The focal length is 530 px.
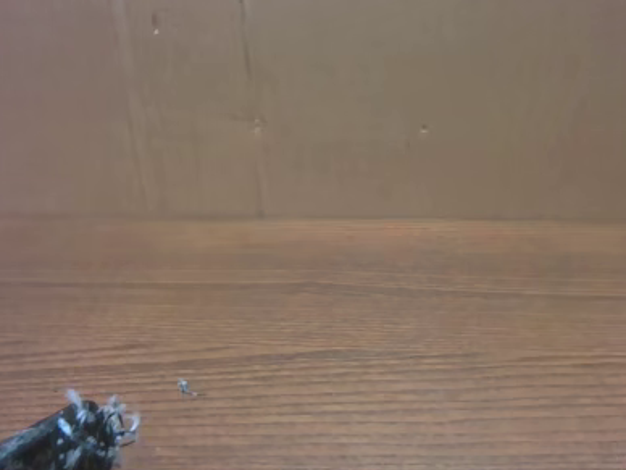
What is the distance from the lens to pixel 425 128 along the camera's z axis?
22.88 inches

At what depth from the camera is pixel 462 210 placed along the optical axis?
61.3 centimetres

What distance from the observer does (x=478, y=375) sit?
0.37 meters

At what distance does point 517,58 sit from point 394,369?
14.12 inches

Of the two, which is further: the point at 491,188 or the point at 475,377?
the point at 491,188

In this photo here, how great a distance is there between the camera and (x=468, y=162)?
58.8 centimetres

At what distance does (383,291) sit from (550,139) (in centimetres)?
26.9

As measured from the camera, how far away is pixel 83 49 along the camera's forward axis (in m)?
0.62

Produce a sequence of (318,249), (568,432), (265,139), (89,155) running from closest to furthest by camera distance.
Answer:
(568,432)
(318,249)
(265,139)
(89,155)

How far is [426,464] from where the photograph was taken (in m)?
0.30

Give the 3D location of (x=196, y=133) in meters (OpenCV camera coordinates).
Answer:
(-0.133, -0.118, 0.634)

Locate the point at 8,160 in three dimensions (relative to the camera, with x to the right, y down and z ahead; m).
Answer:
(-0.369, -0.091, 0.691)

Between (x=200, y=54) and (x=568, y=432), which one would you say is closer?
(x=568, y=432)

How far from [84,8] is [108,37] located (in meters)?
0.04

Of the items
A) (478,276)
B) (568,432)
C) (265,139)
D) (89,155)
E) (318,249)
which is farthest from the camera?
(89,155)

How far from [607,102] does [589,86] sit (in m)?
0.03

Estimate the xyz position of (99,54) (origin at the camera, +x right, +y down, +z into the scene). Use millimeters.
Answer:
(-234, -201, 615)

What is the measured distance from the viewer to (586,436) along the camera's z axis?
1.002ft

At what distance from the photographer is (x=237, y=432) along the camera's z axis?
1.119 feet

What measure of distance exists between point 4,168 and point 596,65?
0.71 metres

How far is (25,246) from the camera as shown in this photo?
0.63 metres

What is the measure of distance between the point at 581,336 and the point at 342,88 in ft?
1.17

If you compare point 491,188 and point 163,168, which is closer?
point 491,188
